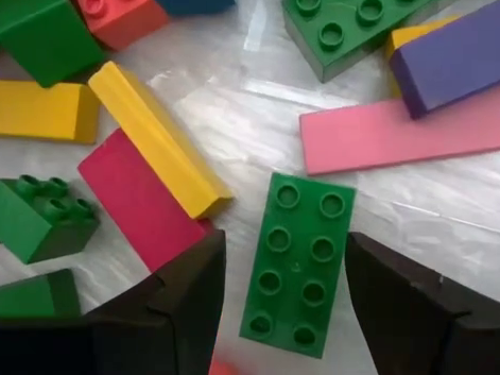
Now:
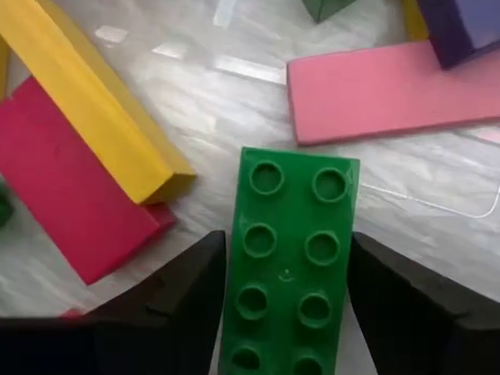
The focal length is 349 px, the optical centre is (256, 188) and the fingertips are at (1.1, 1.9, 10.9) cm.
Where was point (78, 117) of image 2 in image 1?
[151, 157]
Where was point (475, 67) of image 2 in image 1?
[435, 119]
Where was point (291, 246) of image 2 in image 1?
[301, 246]
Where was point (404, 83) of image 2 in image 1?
[385, 130]
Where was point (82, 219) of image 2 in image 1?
[152, 229]
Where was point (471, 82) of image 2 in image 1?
[434, 129]
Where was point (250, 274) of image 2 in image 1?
[269, 263]
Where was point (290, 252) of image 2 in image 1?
[300, 250]
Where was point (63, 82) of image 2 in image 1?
[144, 134]
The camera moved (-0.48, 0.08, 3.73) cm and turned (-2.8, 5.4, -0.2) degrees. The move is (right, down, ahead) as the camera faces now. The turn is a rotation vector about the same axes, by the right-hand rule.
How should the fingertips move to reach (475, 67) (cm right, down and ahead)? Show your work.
Same point in image 1: (435, 119)
Lens distortion: small
Corrected for the turn = (435, 119) rotated by (2.8, -5.4, 0.2) degrees = (397, 105)
Disparity in x = 397 - 475 = -78 px
Pixels from centre = 397 - 256 = 141 px
Depth = (focal length · move right - pixels from centre · move ahead) / disparity = (349 · (-0.48) - 141 · 3.73) / (-78) = (-167.52 - 525.93) / (-78) = -693.45 / (-78) = 8.9 cm
Right of the camera = (x - centre x) · depth / focal length = (475 - 256) · 8.9 / 349 = 5.6 cm
Down from the camera = (y - centre y) · depth / focal length = (67 - 188) · 8.9 / 349 = -3.1 cm
Offset = (right, down, depth) - fingertips = (5.6, -3.1, 8.9) - (1.1, 1.9, 10.9) = (4.5, -5.0, -2.0) cm
Would the fingertips close on that exact spot? no
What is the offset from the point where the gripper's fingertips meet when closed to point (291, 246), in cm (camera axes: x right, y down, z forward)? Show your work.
Same point in image 1: (301, 246)
Lens distortion: small
Corrected for the turn = (301, 246) rotated by (2.8, -5.4, 0.2) degrees = (267, 228)
Disparity in x = 267 - 291 = -24 px
Pixels from centre = 267 - 256 = 11 px
Depth = (focal length · move right - pixels from centre · move ahead) / disparity = (349 · (-0.48) - 11 · 3.73) / (-24) = (-167.52 - 41.03) / (-24) = -208.55 / (-24) = 8.7 cm
Right of the camera = (x - centre x) · depth / focal length = (291 - 256) · 8.7 / 349 = 0.9 cm
Down from the camera = (y - centre y) · depth / focal length = (246 - 188) · 8.7 / 349 = 1.4 cm
Offset = (right, down, depth) - fingertips = (0.9, 1.4, 8.7) - (1.1, 1.9, 10.9) = (-0.2, -0.5, -2.2) cm
Would the fingertips close on that exact spot? maybe
